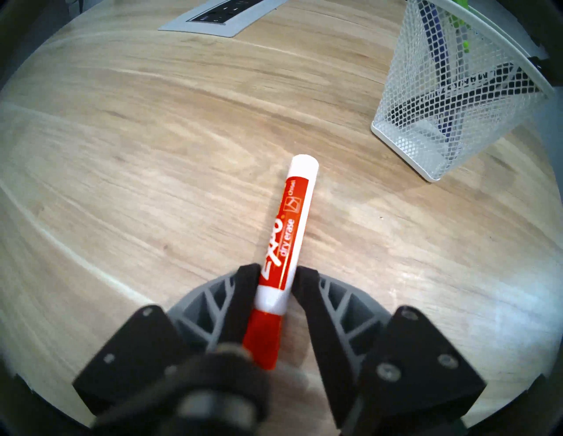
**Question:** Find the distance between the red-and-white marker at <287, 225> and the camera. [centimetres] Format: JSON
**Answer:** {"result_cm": 11.5}

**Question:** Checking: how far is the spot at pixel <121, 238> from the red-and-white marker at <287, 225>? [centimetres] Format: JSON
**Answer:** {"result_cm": 9.9}

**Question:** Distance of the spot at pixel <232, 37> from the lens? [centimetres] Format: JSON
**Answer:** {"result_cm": 22.5}

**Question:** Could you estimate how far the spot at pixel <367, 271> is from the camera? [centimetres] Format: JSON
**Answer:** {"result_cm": 12.2}

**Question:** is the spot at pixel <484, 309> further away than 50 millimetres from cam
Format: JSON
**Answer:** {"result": true}

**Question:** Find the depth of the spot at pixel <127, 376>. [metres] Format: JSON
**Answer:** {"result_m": 0.047}

